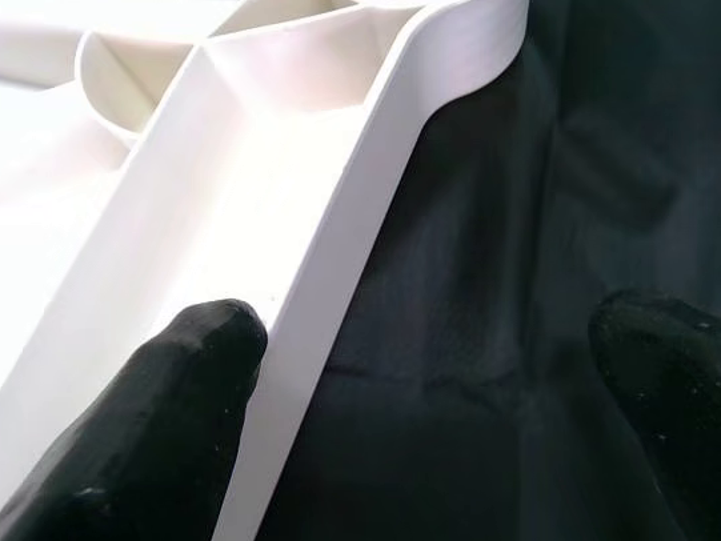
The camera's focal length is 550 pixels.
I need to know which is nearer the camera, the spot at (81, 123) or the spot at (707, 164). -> The spot at (707, 164)
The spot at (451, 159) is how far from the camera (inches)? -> 5.5 inches
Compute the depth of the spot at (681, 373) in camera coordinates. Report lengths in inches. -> 2.7 inches
